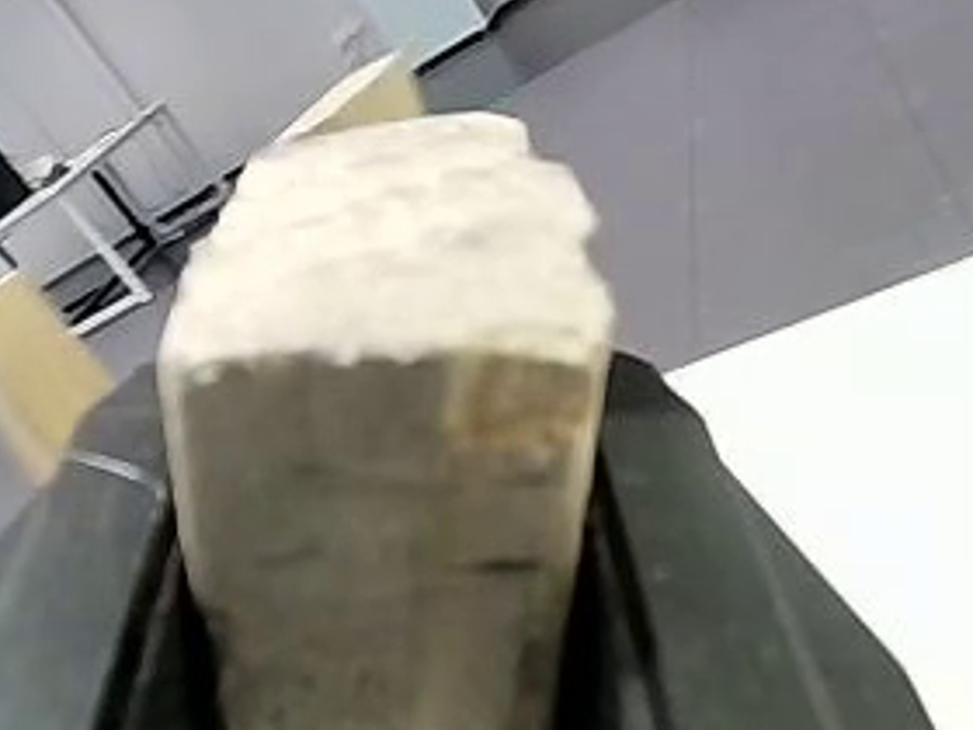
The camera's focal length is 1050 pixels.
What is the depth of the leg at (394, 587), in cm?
6.6
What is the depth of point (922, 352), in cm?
41.9
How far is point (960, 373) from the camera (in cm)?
39.6
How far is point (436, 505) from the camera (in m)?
0.063
